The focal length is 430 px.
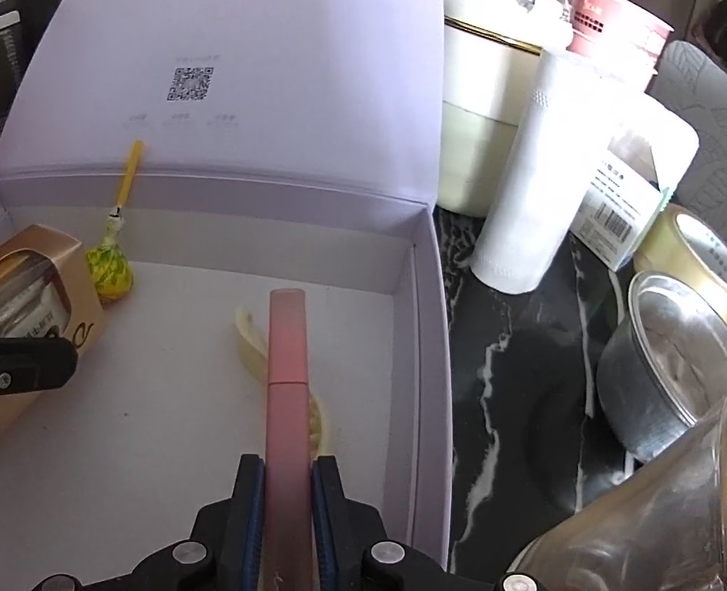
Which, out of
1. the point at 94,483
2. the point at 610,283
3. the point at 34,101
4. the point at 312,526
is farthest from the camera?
the point at 610,283

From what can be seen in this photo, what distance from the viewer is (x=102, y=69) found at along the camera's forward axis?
0.546 ft

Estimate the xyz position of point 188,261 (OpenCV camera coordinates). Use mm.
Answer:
(-84, -18, 197)

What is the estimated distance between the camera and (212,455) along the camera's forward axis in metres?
0.142

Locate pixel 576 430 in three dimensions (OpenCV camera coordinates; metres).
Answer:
(0.104, 0.059, 0.181)

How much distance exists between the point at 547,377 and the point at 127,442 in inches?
7.53

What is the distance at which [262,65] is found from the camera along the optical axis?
171 mm

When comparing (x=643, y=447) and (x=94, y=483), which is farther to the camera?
(x=643, y=447)

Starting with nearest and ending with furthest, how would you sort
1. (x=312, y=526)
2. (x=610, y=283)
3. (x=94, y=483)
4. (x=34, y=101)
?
(x=312, y=526), (x=94, y=483), (x=34, y=101), (x=610, y=283)

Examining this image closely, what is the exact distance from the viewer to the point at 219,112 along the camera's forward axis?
167 millimetres

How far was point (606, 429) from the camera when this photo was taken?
0.183 metres

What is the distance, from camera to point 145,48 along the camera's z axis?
0.555 feet

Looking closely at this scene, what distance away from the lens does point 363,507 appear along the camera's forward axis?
9.0cm

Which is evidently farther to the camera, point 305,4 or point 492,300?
point 492,300

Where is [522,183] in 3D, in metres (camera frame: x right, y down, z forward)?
(0.076, -0.054, 0.192)

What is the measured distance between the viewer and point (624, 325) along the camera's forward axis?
173 mm

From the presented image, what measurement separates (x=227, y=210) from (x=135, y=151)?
0.160 ft

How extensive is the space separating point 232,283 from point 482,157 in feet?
0.496

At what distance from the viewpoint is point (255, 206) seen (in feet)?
0.577

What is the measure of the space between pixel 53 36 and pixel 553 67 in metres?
0.255

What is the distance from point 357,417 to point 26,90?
24.0 cm

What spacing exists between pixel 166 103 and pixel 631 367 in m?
0.230
